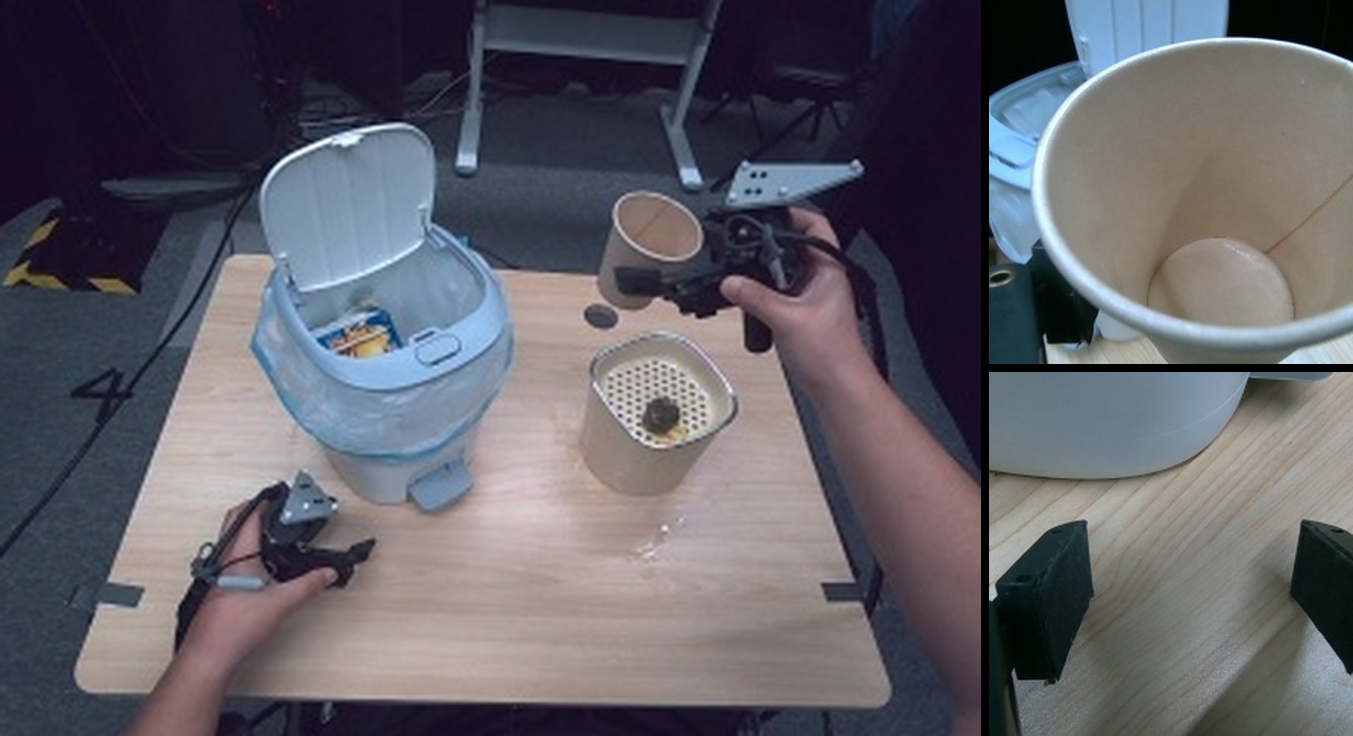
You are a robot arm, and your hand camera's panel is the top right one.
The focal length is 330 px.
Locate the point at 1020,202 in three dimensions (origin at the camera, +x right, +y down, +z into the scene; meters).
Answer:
(-0.104, 0.014, 0.233)

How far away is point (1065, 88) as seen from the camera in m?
0.345

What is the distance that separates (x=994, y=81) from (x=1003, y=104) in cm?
151.6

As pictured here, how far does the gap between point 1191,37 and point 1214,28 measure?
2.2 centimetres

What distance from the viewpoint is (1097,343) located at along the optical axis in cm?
37.5

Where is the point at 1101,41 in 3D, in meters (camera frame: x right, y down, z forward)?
(-0.067, -0.137, 0.324)

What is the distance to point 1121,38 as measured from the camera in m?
0.309

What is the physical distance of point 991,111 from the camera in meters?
0.279

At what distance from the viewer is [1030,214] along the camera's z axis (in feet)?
0.767

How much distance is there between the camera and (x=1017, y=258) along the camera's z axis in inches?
11.39

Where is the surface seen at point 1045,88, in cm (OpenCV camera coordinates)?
(-12.3, -9.2, 33.1)

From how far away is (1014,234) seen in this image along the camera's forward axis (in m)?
0.263

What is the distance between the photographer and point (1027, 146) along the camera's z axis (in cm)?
23.0

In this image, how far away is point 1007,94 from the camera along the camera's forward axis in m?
0.302
